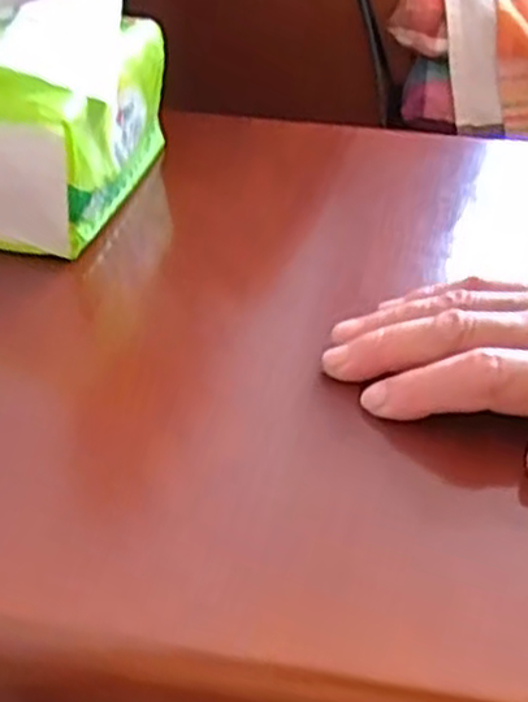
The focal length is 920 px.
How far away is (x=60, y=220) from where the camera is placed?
0.406 meters

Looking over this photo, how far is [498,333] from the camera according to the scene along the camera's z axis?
339 mm

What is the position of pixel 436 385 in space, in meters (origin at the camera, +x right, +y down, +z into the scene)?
(0.062, 0.012, 0.329)

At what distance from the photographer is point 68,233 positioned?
16.14 inches

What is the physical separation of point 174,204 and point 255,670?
0.282 meters

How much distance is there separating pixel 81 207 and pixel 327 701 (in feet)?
0.795

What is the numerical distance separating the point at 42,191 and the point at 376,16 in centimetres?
33.8

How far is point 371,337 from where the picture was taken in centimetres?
35.5

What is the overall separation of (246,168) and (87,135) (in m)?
0.123

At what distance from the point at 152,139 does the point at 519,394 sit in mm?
274

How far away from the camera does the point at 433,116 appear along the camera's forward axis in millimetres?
647

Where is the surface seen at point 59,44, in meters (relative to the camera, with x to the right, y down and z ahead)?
(-0.092, -0.138, 0.415)

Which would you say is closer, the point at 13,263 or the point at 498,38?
the point at 13,263

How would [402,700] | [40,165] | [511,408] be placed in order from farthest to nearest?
[40,165] > [511,408] > [402,700]

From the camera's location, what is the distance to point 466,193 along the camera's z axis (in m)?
0.487

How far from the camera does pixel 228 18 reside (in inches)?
33.04

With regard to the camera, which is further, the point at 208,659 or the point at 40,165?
the point at 40,165

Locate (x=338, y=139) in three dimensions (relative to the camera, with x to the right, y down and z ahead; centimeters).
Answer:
(4.4, -12.3, 53.8)

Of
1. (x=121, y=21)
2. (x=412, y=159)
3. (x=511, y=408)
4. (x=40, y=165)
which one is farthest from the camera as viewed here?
(x=412, y=159)

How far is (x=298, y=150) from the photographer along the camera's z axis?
0.525 metres

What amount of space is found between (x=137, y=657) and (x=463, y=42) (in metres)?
0.510

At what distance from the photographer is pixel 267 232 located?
0.457 meters

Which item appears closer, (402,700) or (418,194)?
(402,700)
